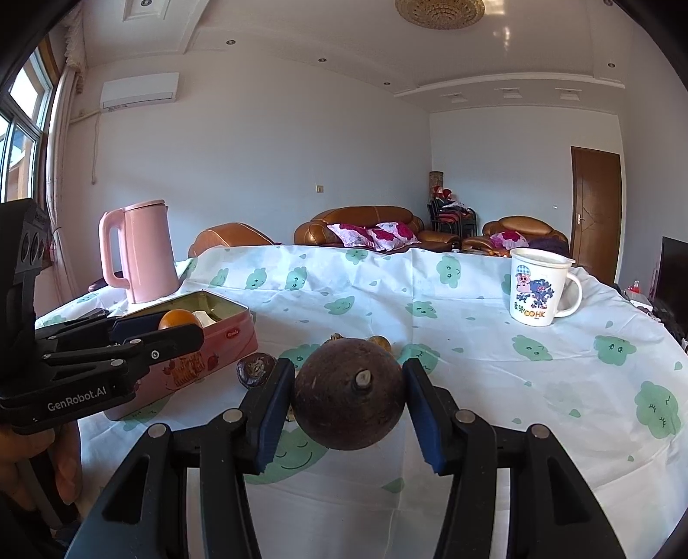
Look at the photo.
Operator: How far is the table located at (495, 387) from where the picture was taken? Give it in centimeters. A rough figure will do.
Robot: 20 centimeters.
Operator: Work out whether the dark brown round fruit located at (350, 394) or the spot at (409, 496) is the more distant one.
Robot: The spot at (409, 496).
